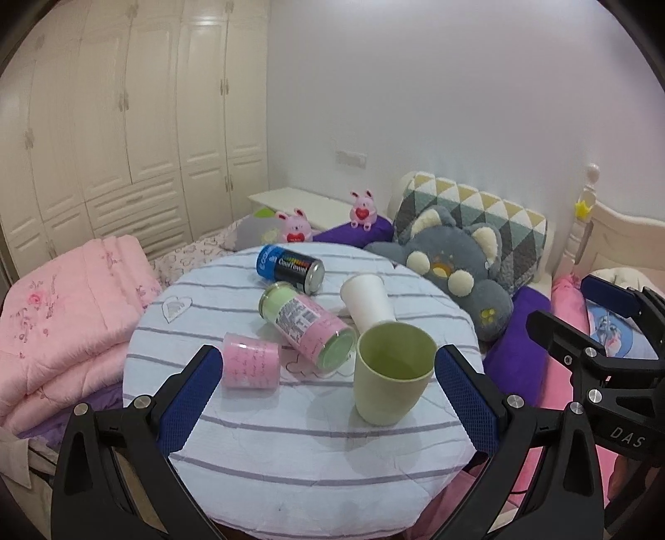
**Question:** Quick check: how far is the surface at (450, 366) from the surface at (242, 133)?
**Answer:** About 2.187 m.

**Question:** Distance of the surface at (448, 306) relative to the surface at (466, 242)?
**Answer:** Roughly 0.511 m in a straight line.

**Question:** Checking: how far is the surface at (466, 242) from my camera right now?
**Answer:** The camera is 0.812 m from the surface at (466, 242).

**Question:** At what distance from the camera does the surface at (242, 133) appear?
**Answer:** That's 1.782 m.

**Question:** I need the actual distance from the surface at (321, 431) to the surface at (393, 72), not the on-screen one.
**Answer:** 1.484 m or so.

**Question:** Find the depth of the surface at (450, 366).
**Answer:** About 0.092 m.

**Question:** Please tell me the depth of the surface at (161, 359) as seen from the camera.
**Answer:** About 0.296 m from the camera.

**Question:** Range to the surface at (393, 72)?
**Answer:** Close to 1.005 m.

